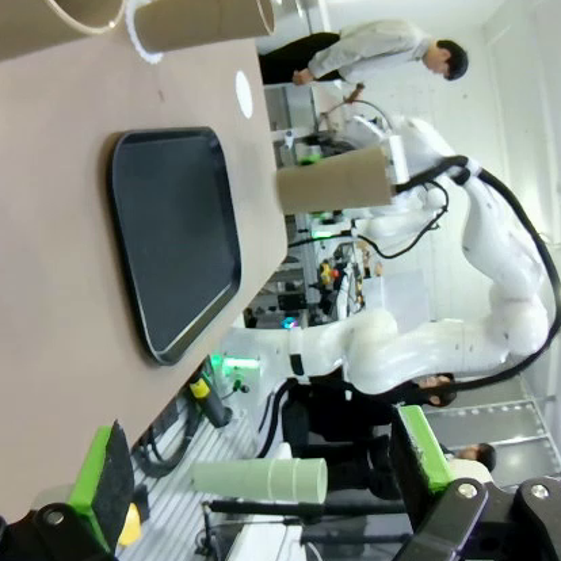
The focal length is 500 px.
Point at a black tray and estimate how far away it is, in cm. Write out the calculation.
Location: (174, 220)
Edge pixels: (158, 130), (195, 337)
Size in pixels = √((195 - 158)² + (337 - 130)²) = 210 px
Actual size ≈ 26.1 cm
Depth = focal length × actual size / size in pixels = 500 × 26.1 / 210 = 62.1 cm
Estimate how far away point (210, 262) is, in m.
0.72
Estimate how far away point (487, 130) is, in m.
4.48
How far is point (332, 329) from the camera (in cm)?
104.8
